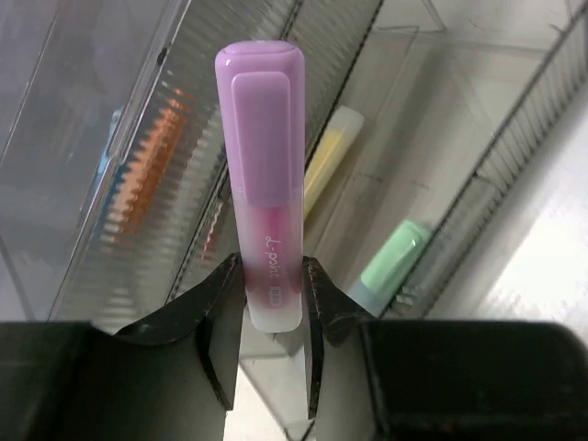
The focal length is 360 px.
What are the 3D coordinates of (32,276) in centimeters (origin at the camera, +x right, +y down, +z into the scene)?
(-13.8, 2.8, 19.3)

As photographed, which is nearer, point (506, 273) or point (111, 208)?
point (111, 208)

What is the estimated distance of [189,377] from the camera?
0.075 meters

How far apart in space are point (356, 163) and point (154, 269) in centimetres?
15.5

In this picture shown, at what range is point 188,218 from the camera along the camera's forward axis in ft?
0.562

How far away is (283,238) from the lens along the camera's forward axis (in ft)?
0.408

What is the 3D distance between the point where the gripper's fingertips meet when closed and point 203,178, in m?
0.054

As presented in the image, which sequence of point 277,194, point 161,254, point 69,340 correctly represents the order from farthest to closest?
point 161,254
point 277,194
point 69,340

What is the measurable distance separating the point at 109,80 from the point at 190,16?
0.174m

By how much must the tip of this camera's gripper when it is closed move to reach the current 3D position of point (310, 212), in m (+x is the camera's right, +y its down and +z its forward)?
(0.023, -0.025, 0.123)

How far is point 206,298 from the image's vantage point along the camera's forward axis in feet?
0.323

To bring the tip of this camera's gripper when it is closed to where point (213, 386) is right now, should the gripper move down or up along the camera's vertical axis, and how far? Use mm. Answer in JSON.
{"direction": "down", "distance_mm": 27}

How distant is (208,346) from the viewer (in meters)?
0.091

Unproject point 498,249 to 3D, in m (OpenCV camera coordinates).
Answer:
(0.110, 0.013, 0.186)

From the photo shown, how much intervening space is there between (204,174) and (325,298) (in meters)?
0.096

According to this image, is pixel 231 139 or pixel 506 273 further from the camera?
pixel 506 273

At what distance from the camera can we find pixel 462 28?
0.745ft

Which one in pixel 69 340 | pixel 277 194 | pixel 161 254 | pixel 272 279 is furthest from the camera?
pixel 161 254

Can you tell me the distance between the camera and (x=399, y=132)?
24.0cm

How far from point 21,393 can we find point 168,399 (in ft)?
0.112

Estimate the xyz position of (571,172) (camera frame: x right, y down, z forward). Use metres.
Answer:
(0.137, -0.025, 0.172)

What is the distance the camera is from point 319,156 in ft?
0.818

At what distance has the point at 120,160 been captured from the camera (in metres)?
0.141

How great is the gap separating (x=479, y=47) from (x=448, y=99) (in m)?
0.035

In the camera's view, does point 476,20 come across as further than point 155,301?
Yes

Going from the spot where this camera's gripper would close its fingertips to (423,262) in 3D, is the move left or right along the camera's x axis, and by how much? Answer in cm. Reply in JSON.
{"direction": "right", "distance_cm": 6.6}

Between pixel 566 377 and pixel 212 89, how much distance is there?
15.3cm
